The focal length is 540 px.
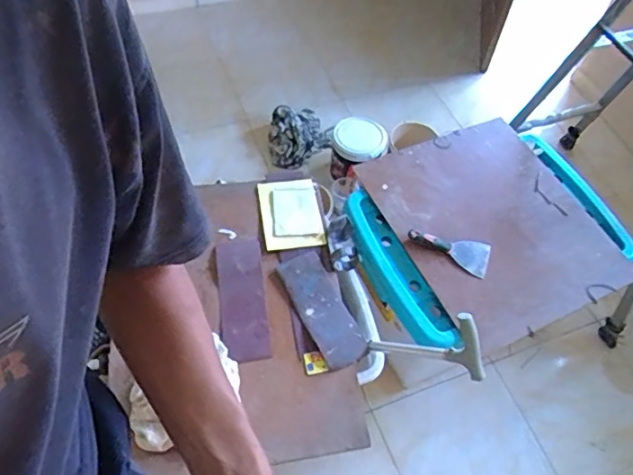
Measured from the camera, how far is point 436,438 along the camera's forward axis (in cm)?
145.2

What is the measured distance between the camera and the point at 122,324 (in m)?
0.451

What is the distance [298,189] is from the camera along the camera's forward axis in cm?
138.0

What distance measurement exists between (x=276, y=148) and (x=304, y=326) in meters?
0.989

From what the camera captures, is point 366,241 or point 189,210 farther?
point 366,241

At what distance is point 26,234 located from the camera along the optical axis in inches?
8.68

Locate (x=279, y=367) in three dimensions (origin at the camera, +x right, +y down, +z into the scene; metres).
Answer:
(-0.078, 0.274, 1.144)

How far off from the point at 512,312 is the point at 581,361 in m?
0.617

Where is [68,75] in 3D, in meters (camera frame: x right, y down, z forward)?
(-0.099, -0.065, 0.222)

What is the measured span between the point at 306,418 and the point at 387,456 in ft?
1.433

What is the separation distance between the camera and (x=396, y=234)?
1326 mm

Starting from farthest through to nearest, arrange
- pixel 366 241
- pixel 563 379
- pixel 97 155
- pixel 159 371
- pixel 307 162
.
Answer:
pixel 307 162 → pixel 563 379 → pixel 366 241 → pixel 159 371 → pixel 97 155

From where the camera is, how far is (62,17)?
0.213 meters

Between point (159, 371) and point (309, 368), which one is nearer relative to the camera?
point (159, 371)

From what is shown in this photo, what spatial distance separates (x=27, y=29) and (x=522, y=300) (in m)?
1.181

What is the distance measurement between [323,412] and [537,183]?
811 mm

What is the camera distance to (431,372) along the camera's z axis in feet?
4.931

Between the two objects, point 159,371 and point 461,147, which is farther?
point 461,147

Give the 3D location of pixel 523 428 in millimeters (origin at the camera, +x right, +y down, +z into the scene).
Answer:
(577, 531, 1471)

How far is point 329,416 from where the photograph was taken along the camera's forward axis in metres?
1.078

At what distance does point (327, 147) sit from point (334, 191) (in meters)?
0.193

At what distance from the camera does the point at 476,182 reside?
1.395 metres

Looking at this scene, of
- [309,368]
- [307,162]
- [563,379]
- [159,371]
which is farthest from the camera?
[307,162]
